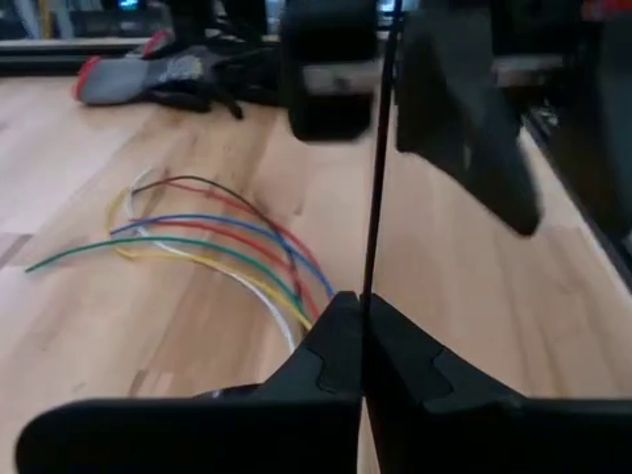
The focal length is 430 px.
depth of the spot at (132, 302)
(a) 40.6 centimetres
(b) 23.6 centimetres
b
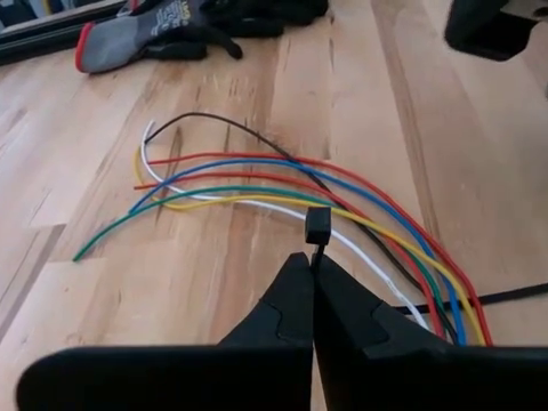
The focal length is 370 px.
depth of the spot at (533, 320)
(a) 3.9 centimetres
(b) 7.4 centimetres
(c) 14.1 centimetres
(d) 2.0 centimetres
c
